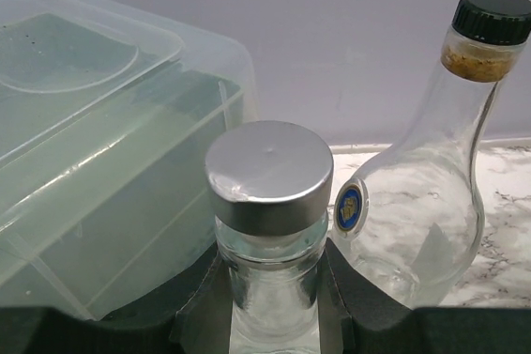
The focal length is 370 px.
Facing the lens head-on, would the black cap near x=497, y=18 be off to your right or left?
left
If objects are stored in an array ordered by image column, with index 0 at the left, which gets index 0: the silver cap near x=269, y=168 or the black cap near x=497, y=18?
the silver cap
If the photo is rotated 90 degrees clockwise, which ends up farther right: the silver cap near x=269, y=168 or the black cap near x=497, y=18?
the black cap
